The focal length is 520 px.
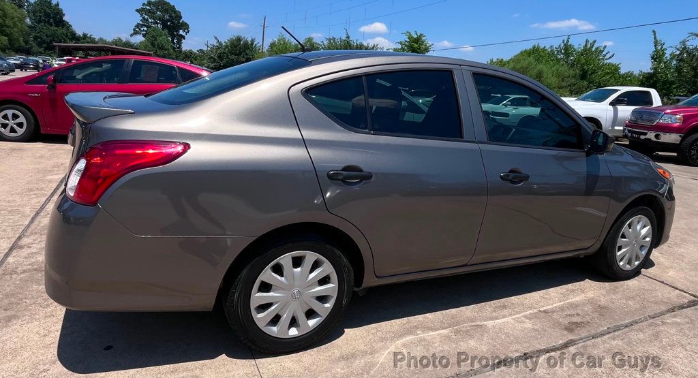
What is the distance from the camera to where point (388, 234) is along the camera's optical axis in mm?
2939

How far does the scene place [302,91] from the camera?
9.20ft

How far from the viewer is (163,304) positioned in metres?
2.54

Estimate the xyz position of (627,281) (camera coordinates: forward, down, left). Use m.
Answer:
(4.25, 0.76, -2.27)

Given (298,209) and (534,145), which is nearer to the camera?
(298,209)

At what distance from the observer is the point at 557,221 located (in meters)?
3.60

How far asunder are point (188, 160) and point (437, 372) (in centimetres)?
170

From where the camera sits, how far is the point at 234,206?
98.3 inches

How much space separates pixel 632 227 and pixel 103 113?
384 cm

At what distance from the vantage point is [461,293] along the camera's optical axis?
3.82m

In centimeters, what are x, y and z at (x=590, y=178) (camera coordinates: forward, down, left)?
(368, -7, -171)

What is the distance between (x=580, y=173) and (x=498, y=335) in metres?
1.30

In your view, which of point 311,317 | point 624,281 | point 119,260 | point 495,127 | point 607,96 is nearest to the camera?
point 119,260

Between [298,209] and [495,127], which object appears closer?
[298,209]

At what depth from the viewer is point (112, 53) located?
3703 centimetres

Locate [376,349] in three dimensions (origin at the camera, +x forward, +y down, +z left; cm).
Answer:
(299, 92, -16)

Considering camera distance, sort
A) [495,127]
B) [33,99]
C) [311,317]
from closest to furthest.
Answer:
[311,317] → [495,127] → [33,99]

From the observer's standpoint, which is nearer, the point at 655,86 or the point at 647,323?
the point at 647,323

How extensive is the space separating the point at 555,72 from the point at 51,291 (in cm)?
3782

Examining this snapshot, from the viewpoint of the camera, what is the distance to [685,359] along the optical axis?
308 cm

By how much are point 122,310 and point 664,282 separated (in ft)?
13.4

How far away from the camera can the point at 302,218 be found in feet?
8.68

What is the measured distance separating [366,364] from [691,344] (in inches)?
81.9
